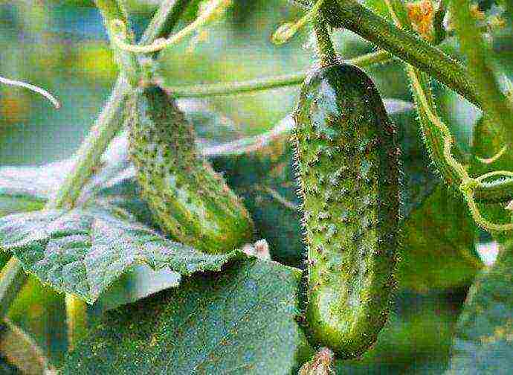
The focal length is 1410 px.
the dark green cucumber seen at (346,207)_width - 3.2cm.
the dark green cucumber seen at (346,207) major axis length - 9.8cm.
